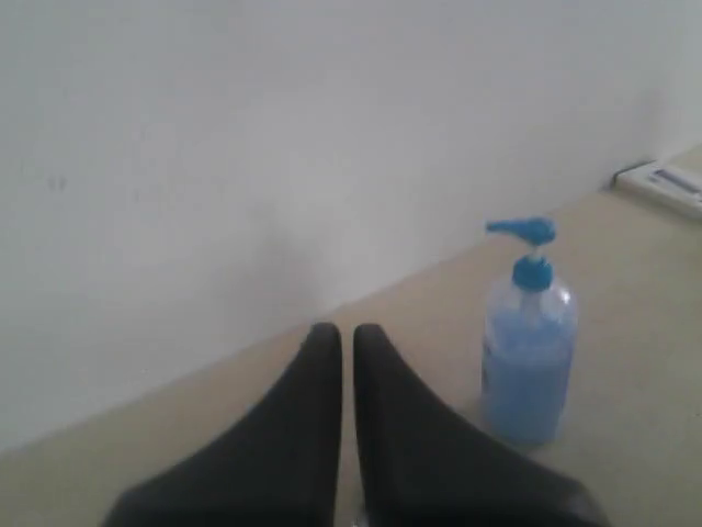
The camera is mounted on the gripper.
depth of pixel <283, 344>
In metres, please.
around 0.785 metres
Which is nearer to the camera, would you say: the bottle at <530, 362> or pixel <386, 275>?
the bottle at <530, 362>
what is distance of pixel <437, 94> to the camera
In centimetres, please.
around 74.8 centimetres
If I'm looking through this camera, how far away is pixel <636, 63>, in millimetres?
around 958 millimetres
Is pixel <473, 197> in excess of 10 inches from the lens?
yes
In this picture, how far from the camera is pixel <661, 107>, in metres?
around 1.055 metres
